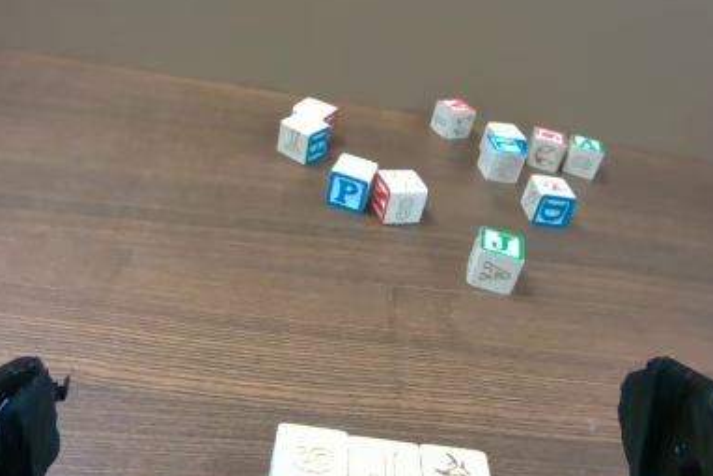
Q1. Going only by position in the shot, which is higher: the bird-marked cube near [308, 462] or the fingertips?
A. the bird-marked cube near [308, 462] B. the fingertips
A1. B

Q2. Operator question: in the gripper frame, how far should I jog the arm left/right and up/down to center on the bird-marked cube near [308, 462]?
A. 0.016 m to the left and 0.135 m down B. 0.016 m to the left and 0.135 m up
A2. A

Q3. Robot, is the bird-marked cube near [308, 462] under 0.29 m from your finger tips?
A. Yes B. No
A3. A

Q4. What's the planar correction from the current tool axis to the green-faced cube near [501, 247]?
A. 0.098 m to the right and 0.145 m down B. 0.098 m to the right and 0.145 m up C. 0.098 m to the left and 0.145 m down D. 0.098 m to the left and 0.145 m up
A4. A

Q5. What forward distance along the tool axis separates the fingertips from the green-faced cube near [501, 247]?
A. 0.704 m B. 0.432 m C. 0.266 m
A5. C

